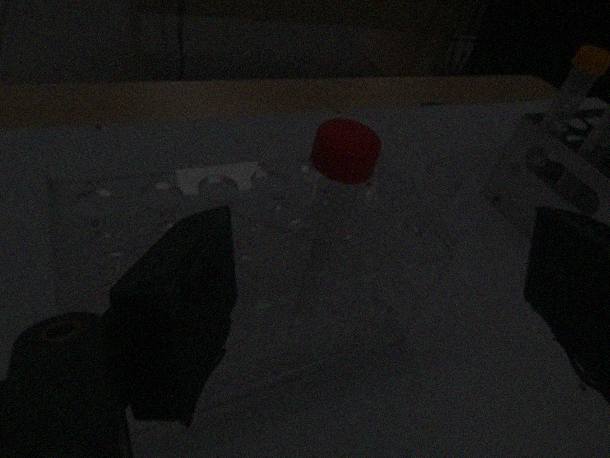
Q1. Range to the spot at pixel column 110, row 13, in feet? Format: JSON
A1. {"estimate_ft": 7.0}

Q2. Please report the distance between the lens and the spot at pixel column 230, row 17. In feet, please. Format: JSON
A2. {"estimate_ft": 4.8}

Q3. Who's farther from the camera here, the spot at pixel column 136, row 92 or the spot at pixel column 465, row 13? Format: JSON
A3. {"estimate": "spot at pixel column 465, row 13"}

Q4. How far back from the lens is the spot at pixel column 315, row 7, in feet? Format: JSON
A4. {"estimate_ft": 5.0}

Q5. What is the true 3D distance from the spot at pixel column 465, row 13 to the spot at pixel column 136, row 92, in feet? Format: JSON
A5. {"estimate_ft": 5.4}

